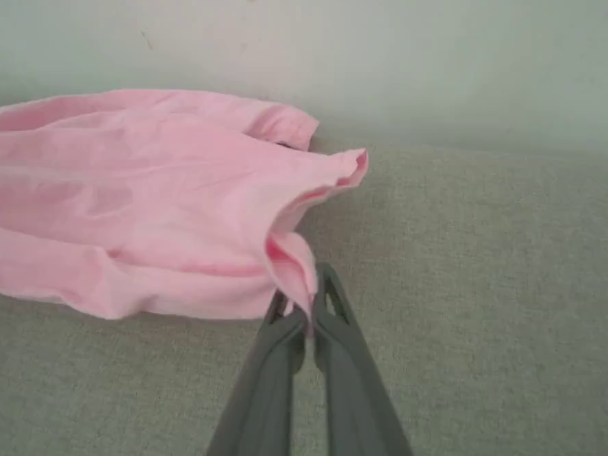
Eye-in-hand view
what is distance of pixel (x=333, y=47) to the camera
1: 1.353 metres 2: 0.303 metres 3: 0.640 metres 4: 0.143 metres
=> 2
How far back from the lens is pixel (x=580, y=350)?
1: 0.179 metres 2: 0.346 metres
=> 1
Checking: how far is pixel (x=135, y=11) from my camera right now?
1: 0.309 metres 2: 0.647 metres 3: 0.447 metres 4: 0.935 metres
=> 1
